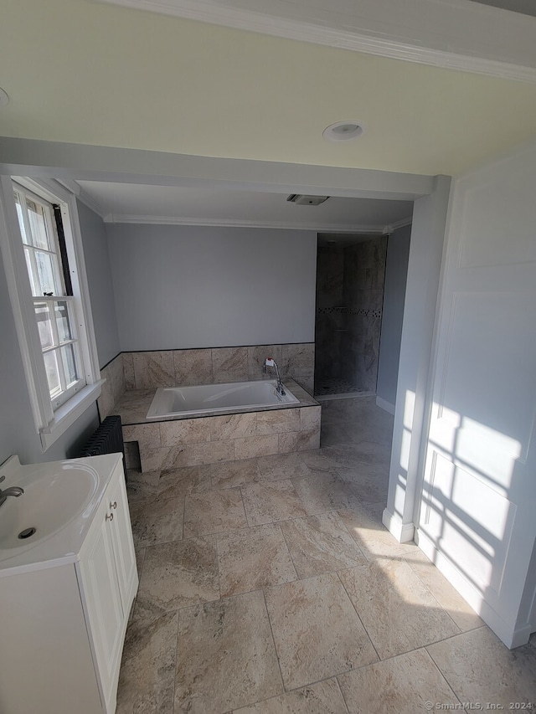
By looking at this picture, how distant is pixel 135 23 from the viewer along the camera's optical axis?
2.07ft

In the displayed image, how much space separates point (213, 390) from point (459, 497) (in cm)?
267

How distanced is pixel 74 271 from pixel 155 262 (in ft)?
4.07

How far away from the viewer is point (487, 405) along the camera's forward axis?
1.39 metres

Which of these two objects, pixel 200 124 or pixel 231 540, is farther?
pixel 231 540

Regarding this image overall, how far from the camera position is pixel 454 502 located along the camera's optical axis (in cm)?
163

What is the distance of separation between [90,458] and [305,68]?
5.72ft

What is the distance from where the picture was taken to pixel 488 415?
1.39 meters

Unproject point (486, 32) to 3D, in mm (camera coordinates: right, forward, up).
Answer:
(554, 733, 824)

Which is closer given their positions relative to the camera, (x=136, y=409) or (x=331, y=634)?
(x=331, y=634)

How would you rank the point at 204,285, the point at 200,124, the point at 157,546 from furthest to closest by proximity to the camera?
the point at 204,285 → the point at 157,546 → the point at 200,124

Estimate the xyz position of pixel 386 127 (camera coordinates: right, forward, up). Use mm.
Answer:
(429, 1047, 831)

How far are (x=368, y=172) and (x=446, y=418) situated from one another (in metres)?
1.38

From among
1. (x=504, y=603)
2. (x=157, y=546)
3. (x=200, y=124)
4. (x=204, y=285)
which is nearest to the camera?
(x=200, y=124)

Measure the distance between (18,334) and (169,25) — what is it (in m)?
1.42

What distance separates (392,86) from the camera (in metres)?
0.83

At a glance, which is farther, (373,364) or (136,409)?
(373,364)

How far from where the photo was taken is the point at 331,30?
2.19 feet

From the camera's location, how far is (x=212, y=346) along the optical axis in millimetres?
3686

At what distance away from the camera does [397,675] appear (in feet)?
4.20

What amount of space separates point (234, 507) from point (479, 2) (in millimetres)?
2762

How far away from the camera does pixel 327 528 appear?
2.08 metres

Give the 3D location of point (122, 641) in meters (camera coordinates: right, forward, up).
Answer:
(-0.66, 1.32, -1.30)
